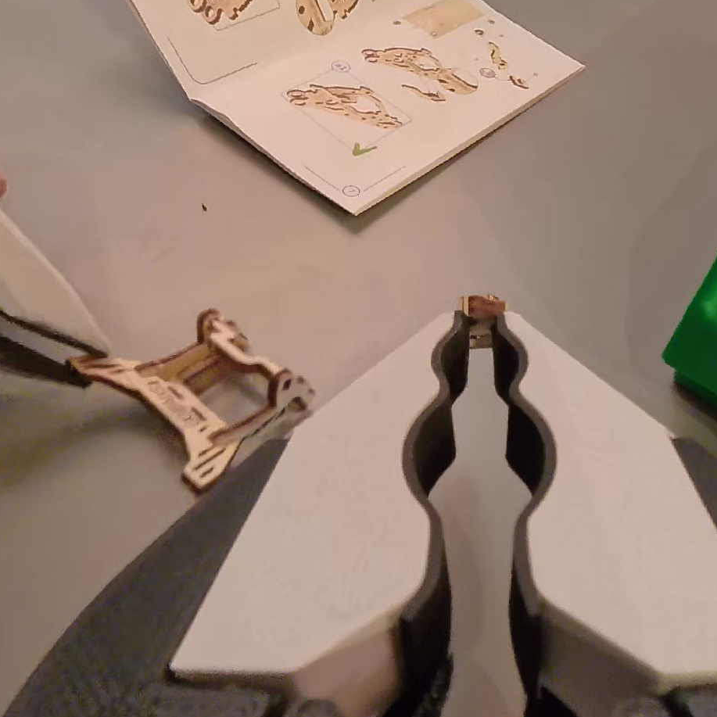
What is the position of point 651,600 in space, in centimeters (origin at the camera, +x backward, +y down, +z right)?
(-6.5, 2.7, 3.3)

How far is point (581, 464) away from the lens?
0.09 metres

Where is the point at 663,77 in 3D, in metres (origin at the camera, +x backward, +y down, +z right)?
(-0.304, -0.145, 0.159)

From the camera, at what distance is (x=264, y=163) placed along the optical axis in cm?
25.9

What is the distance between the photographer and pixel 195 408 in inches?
7.30

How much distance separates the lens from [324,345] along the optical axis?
210mm

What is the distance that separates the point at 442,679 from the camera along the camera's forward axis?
0.495ft

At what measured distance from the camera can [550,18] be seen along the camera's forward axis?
33.1cm

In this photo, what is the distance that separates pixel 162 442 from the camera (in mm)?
191

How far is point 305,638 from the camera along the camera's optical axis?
68 millimetres

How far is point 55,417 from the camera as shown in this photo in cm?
19.6
